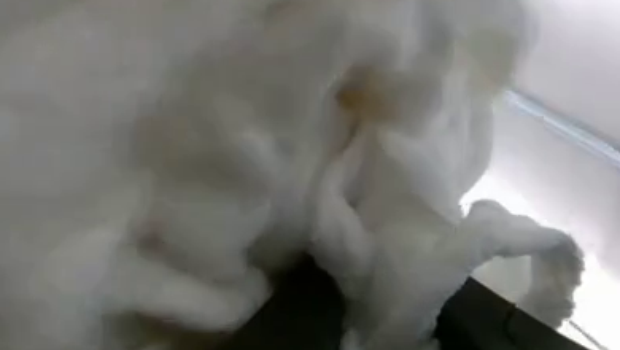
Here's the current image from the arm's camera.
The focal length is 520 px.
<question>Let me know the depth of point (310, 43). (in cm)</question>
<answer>9 centimeters</answer>
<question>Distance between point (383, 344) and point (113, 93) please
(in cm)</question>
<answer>6 centimeters</answer>
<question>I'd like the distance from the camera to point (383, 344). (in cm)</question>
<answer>8 centimeters</answer>
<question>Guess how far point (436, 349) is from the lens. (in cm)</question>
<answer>8 centimeters</answer>
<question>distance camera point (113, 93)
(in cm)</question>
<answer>9 centimeters</answer>
